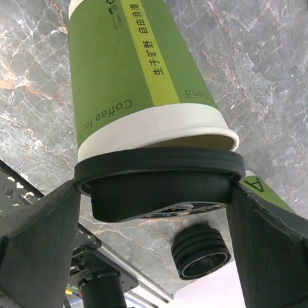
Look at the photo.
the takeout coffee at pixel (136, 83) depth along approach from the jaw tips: 1.5 centimeters.
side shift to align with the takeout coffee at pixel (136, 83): Left 0.7 centimeters.
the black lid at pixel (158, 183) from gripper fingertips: 4.1 centimeters.
